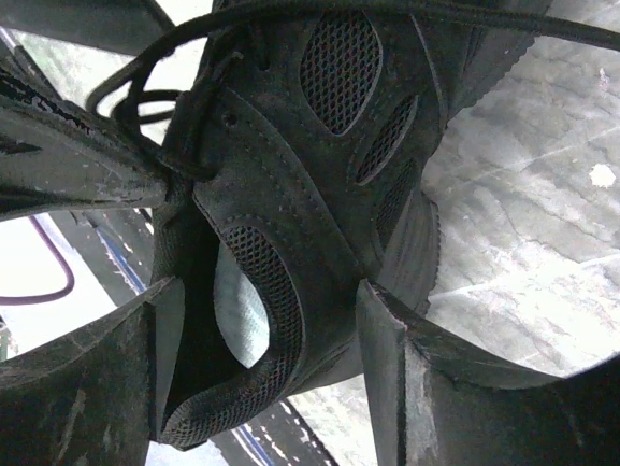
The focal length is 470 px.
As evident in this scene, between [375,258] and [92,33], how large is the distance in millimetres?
109

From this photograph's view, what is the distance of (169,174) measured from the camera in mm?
121

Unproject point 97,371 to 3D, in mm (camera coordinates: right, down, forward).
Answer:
(-36, 24, 78)

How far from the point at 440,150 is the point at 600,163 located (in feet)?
0.18

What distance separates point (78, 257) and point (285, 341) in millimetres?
367

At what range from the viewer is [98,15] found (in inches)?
5.19

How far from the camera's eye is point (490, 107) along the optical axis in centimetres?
16.8

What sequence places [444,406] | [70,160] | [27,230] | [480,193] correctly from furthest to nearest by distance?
[27,230] > [480,193] > [70,160] > [444,406]

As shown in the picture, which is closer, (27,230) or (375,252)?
(375,252)

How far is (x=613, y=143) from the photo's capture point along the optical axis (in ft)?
0.49

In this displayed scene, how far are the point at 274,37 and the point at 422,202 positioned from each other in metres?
0.09

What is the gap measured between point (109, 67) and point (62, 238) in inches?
8.21

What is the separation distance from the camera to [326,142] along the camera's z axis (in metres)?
0.12

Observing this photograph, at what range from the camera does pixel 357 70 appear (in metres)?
0.11

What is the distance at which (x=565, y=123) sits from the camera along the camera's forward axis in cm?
15.6

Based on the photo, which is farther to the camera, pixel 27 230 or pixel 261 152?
pixel 27 230

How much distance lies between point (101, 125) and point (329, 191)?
0.06 metres

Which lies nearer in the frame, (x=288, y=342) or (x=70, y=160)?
(x=70, y=160)

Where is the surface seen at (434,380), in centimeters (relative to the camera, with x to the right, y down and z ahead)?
(1.8, 2.1, 6.8)

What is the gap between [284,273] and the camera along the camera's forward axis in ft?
0.41

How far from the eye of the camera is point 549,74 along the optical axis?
15.4cm

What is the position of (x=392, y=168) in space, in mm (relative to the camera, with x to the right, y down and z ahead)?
(22, -17, 127)

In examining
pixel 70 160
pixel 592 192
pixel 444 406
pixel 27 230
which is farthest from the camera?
pixel 27 230
